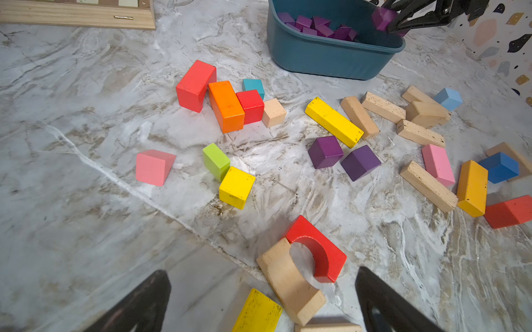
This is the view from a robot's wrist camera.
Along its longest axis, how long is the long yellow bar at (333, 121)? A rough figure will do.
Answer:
approx. 0.09 m
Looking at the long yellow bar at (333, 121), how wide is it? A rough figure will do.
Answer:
approx. 0.03 m
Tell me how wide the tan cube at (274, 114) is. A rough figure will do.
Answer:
approx. 0.03 m
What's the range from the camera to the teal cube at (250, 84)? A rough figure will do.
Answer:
approx. 0.28 m
